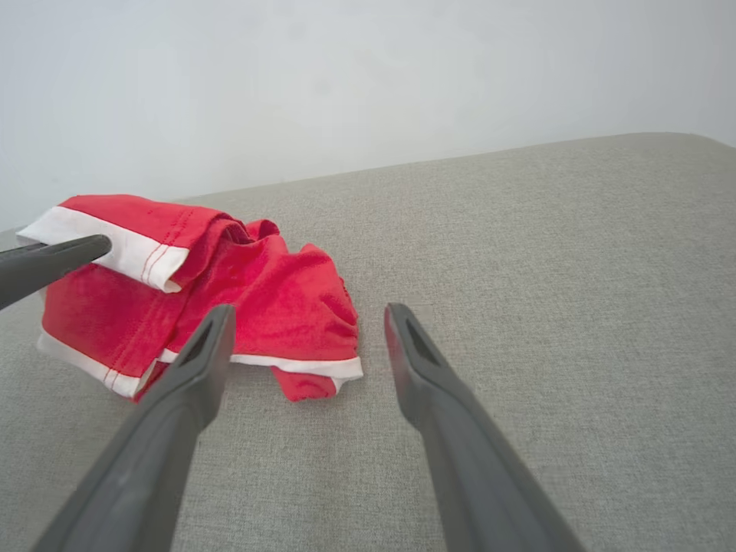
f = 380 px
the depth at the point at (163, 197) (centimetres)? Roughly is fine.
65 centimetres

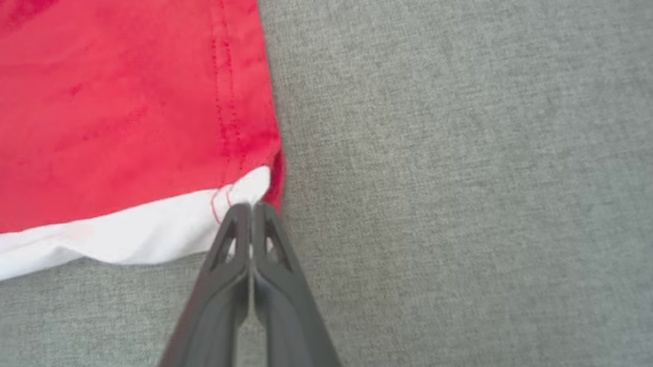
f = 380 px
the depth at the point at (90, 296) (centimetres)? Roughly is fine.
12 centimetres

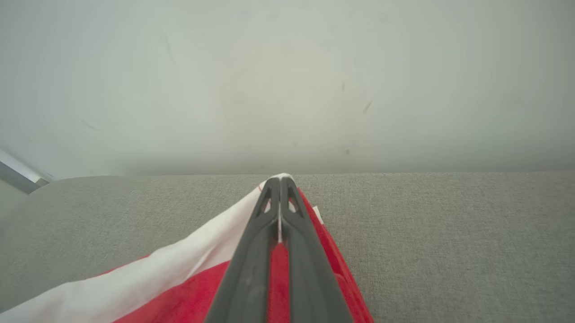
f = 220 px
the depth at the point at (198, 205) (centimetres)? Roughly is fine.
25 centimetres

